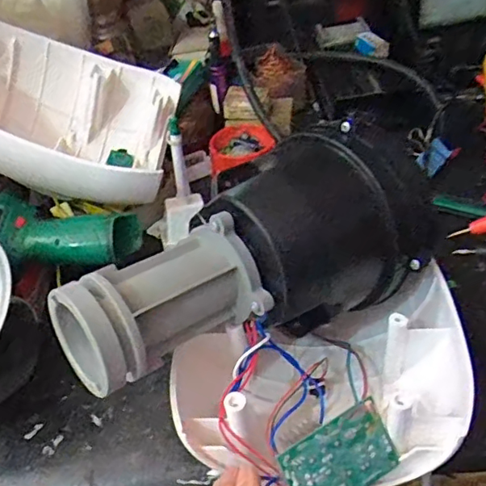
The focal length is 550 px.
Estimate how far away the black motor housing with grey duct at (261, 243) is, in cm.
36.6
